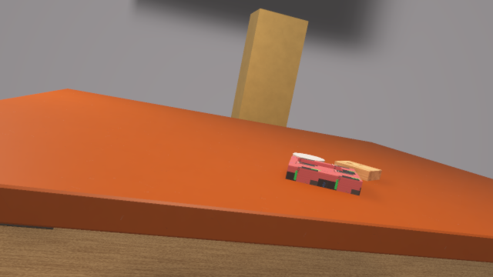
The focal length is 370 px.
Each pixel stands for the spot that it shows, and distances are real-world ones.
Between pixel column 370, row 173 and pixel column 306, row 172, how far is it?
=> 6.6 inches
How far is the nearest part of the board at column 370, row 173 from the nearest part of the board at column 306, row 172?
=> 1.7 inches
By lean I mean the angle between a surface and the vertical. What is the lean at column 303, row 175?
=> 0 degrees
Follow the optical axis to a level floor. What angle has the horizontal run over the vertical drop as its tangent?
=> 83 degrees
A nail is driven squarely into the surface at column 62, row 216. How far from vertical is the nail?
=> 90 degrees
